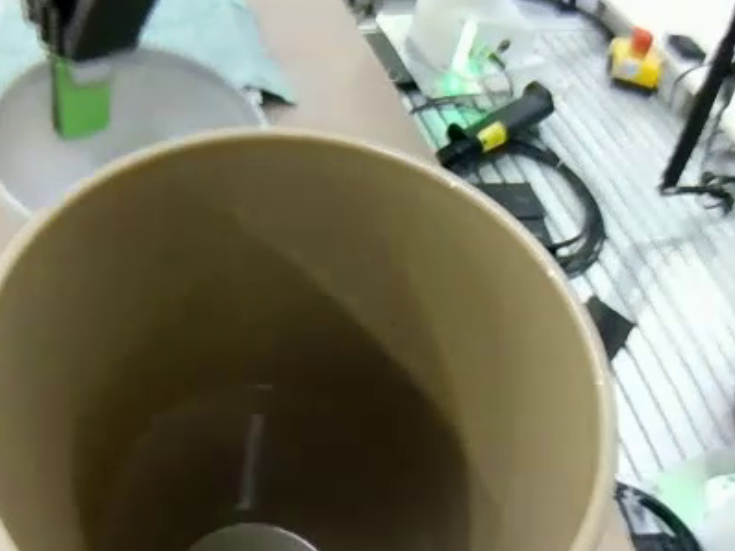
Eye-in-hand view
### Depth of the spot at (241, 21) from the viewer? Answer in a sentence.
It's 0.733m away.

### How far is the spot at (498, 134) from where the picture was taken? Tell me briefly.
Maybe 0.831m.

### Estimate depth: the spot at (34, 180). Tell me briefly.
Looks like 0.258m.

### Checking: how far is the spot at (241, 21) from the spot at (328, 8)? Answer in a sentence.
That's roughly 0.126m.

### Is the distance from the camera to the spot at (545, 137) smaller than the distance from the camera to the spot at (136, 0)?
no

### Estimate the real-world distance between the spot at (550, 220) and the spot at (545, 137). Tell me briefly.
0.171m or so.

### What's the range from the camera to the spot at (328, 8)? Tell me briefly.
Roughly 0.803m.

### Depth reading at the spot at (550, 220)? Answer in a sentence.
I'd estimate 0.786m.

